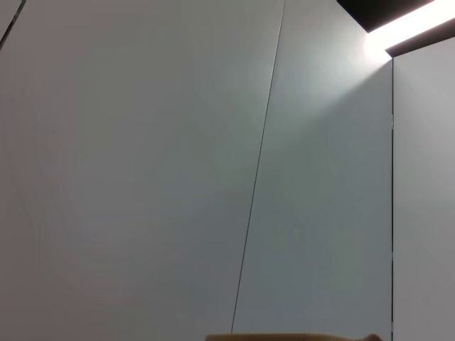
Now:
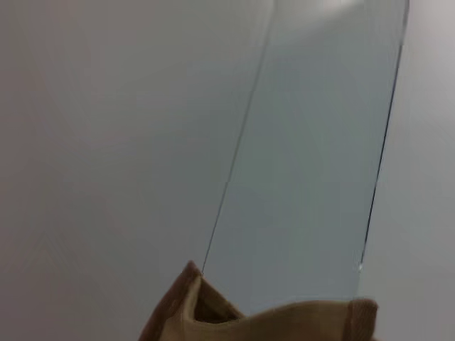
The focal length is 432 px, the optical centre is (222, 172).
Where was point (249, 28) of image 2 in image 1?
[242, 134]
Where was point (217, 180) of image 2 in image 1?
[228, 291]
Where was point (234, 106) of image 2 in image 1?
[237, 211]
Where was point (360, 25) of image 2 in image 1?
[349, 116]
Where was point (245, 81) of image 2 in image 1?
[244, 184]
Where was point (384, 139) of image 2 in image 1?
[393, 222]
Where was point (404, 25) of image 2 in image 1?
[390, 109]
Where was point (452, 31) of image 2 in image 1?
[439, 111]
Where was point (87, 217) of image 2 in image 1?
out of view
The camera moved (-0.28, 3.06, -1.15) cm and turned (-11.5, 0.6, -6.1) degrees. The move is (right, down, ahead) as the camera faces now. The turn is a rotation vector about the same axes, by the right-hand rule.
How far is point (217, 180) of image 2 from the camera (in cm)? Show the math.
Same point in image 1: (228, 291)
Lens distortion: small
Without the rotation = (228, 291) rotated by (11.5, -0.6, 6.1) degrees = (216, 201)
Parallax in y = 201 - 180 = 21 px
Pixels from centre = 201 - 172 = 29 px
Depth = (focal length * move down - pixels from centre * move ahead) / parallax = (432 * 3.06 - 29 * (-1.15)) / 21 = (1321.92 - (-33.35)) / 21 = 1355.27 / 21 = 64.5 cm
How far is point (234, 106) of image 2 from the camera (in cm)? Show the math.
Same point in image 1: (237, 211)
Lens distortion: small
Without the rotation = (237, 211) rotated by (11.5, -0.6, 6.1) degrees = (233, 125)
Parallax in y = 125 - 106 = 19 px
Pixels from centre = 125 - 172 = -47 px
Depth = (focal length * move down - pixels from centre * move ahead) / parallax = (432 * 3.06 - (-47) * (-1.15)) / 19 = (1321.92 - 54.05) / 19 = 1267.87 / 19 = 66.7 cm
